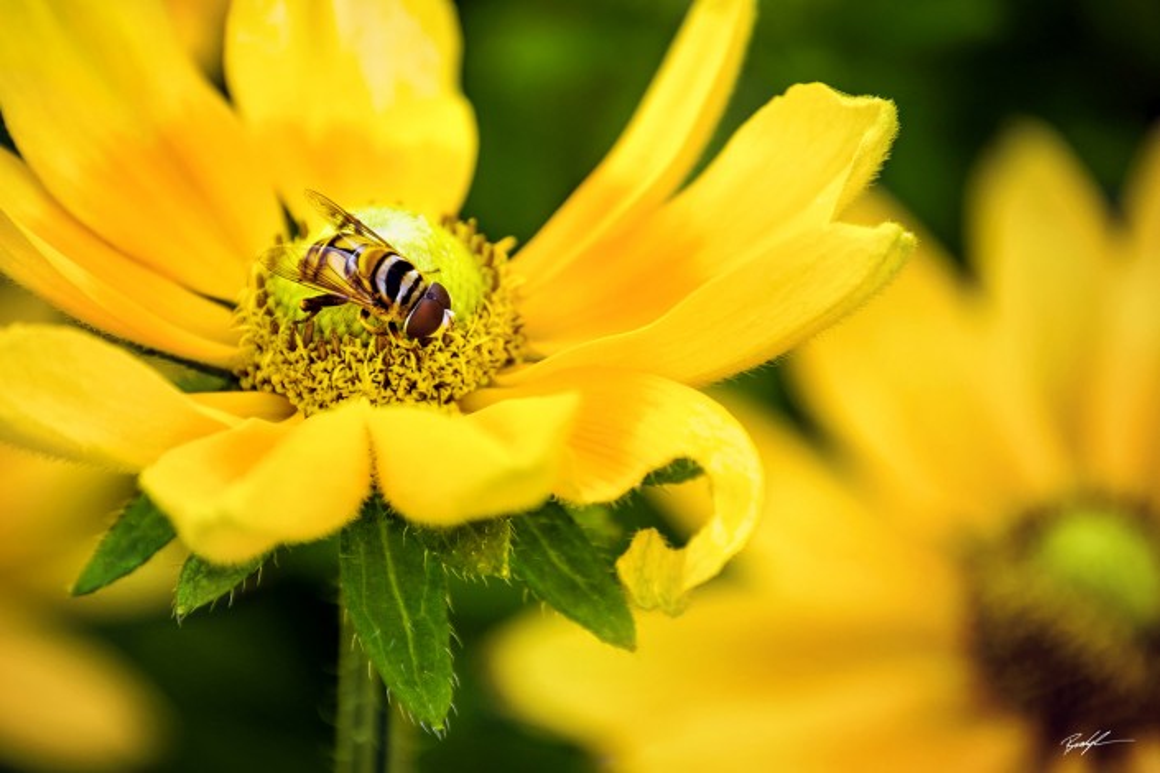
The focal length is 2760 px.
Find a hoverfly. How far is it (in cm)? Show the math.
Position in the image: (362, 277)
Opposite edges: (282, 244), (451, 321)
Apparent size = sqrt((451 - 282)**2 + (321 - 244)**2) = 186 px
True size ~ 1.0 cm
Distance from the camera = focal length * true size / apparent size = 2760 * 1.0 / 186 = 14.8 cm
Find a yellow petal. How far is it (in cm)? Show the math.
Position in the image: (749, 310)
Opposite edges: (509, 382), (910, 244)
Apparent size = sqrt((910 - 509)**2 + (382 - 244)**2) = 424 px
True size ~ 2.1 cm
Distance from the camera = focal length * true size / apparent size = 2760 * 2.1 / 424 = 13.7 cm
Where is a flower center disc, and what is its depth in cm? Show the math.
Position in the image: (385, 349)
Opposite edges: (244, 356), (510, 296)
Apparent size = sqrt((510 - 244)**2 + (356 - 296)**2) = 273 px
True size ~ 1.5 cm
Distance from the camera = focal length * true size / apparent size = 2760 * 1.5 / 273 = 15.2 cm
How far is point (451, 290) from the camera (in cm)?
15.9
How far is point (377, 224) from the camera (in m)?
0.16
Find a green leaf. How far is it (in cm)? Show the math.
Position in the image: (399, 610)
Opposite edges: (367, 500), (436, 729)
Apparent size = sqrt((436 - 367)**2 + (729 - 500)**2) = 239 px
True size ~ 1.2 cm
Distance from the camera = focal length * true size / apparent size = 2760 * 1.2 / 239 = 13.9 cm
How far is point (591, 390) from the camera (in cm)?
14.5
